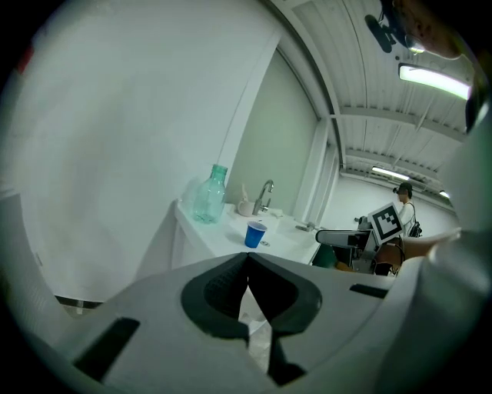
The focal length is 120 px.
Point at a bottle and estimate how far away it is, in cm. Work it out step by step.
Pixel: (211, 193)
Edges: (197, 190), (224, 197)
Apparent size = √((224 − 197)² + (197 − 190)²) = 28 px
Physical size ≈ 11.4 cm
Distance from the camera = focal length × physical size ÷ apparent size = 120 × 11.4 ÷ 28 = 48.9 cm
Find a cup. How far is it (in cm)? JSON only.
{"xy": [255, 232], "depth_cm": 36.7}
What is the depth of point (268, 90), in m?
0.825
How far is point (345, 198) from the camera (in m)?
3.466
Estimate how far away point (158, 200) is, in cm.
43.5
